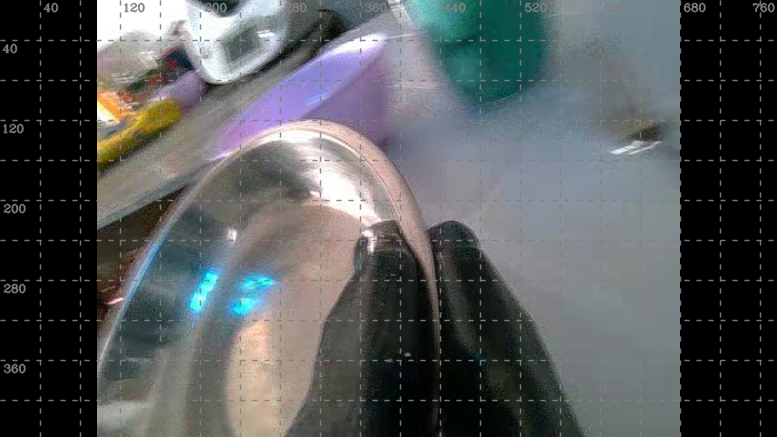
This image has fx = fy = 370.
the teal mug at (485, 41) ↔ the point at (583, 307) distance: 144mm
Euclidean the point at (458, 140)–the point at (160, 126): 937mm
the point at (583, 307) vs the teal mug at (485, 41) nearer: The point at (583, 307)
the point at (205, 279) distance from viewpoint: 184mm
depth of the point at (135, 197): 600mm
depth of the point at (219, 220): 181mm
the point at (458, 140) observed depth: 236mm
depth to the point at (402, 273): 71mm
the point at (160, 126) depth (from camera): 921mm
